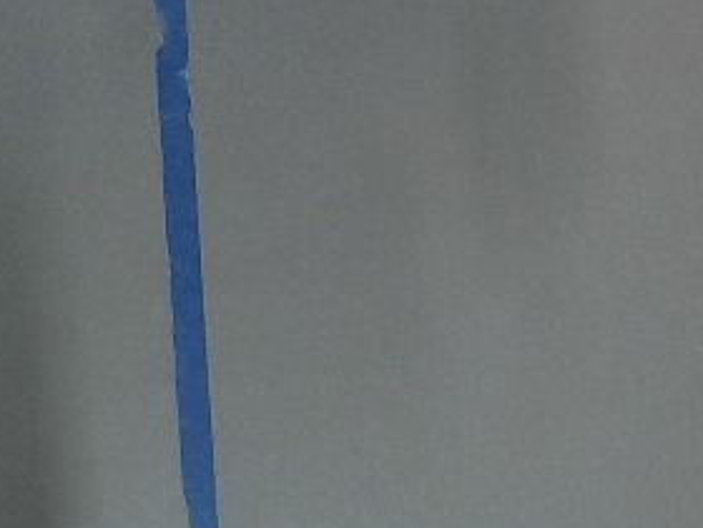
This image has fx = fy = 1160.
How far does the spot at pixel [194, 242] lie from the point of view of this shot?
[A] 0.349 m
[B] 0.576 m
[A]
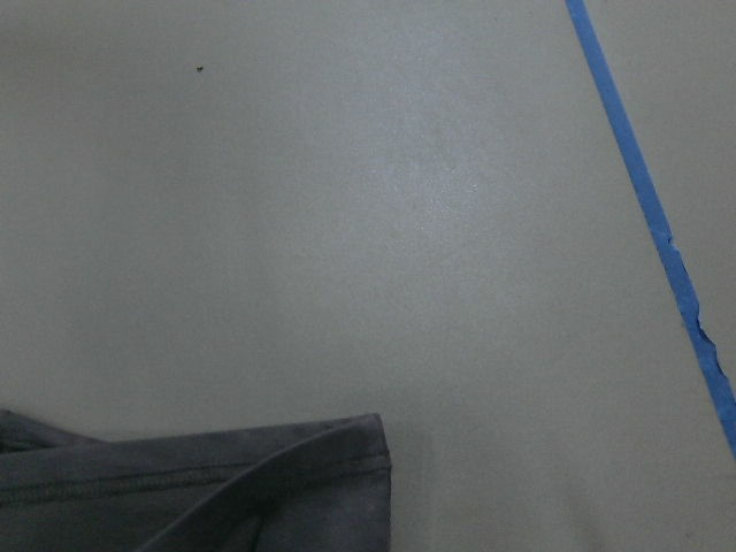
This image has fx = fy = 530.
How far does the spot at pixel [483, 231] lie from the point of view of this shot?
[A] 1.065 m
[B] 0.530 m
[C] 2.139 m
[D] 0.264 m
[D]
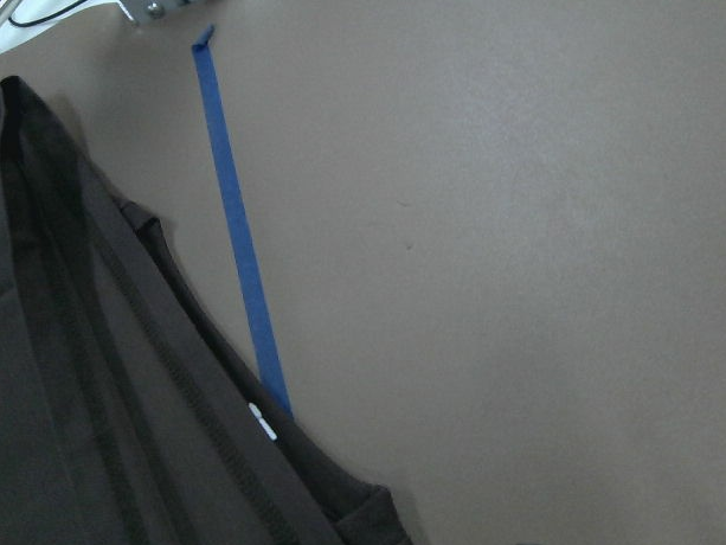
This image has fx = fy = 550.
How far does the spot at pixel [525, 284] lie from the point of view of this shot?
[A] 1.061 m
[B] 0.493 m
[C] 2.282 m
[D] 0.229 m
[D]
